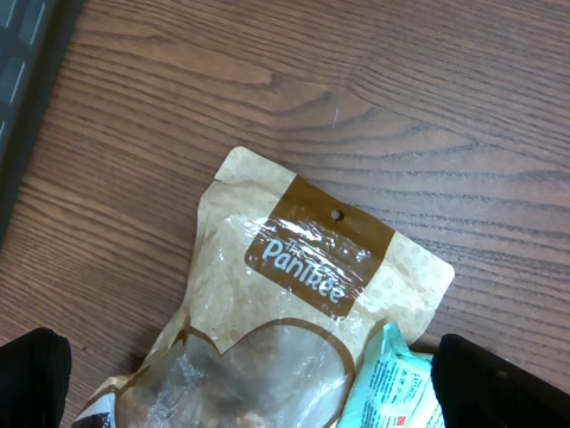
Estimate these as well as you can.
Vertical direction of the teal packet seen at (392, 400) from the tan Panitee pouch seen at (308, 274) in the frame: down
The gripper lines up with the teal packet seen at (392, 400) by moving to the right.
Decreasing the gripper's distance from the tan Panitee pouch seen at (308, 274) requires a lateral move to the right.
